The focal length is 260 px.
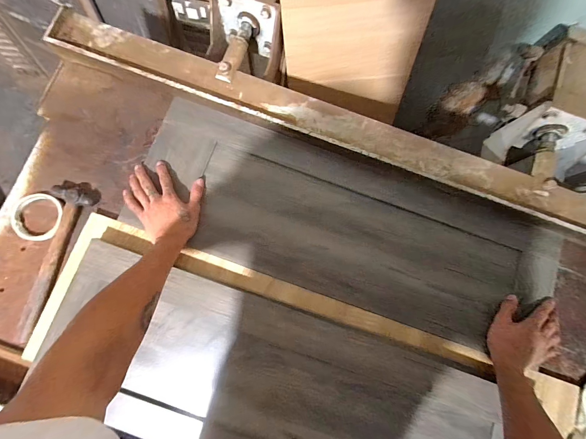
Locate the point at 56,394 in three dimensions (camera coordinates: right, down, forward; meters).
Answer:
(-0.189, 0.140, 0.211)

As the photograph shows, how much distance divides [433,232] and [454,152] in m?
0.170

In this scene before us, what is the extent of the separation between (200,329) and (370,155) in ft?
1.460

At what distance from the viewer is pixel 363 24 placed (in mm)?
570

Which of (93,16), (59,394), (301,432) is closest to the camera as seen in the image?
(59,394)

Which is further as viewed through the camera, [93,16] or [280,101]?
[93,16]

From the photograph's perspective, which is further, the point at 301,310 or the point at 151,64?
the point at 151,64

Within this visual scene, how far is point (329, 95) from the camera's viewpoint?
0.754 m

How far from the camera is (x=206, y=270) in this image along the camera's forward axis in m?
0.491

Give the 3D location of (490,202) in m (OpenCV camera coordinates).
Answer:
(0.377, -0.033, 0.504)

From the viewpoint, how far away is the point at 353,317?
48.8 centimetres

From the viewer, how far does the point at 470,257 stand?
0.523 m

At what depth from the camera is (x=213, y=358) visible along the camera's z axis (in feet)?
1.511

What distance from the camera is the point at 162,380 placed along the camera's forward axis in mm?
446

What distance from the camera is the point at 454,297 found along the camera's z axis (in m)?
0.520

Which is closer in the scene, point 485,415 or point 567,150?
point 485,415

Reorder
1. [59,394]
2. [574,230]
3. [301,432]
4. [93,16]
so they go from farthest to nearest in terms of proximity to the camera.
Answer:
1. [93,16]
2. [574,230]
3. [301,432]
4. [59,394]

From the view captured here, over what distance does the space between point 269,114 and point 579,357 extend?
2.567 ft

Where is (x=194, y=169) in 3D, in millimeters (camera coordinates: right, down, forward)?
(-196, -99, 527)

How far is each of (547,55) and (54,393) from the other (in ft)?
3.185

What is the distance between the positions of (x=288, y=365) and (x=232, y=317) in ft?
0.426

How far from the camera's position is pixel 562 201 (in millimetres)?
522

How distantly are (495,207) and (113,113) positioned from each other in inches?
30.94
